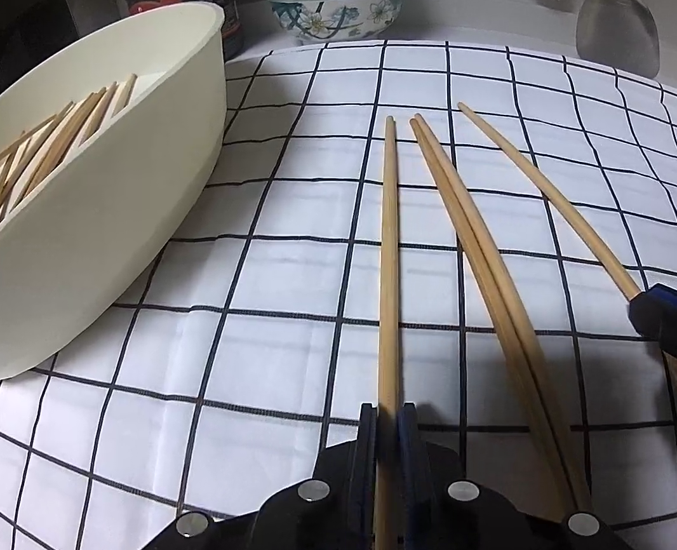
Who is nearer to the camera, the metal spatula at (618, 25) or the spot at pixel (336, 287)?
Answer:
The spot at pixel (336, 287)
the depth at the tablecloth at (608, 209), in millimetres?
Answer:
171 mm
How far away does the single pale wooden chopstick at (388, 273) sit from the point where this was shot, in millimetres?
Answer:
158 mm
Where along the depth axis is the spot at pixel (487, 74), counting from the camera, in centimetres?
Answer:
23.8 cm
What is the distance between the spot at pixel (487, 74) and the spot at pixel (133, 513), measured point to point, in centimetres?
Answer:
31.8 cm
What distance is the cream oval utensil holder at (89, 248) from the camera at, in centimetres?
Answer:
12.5 cm
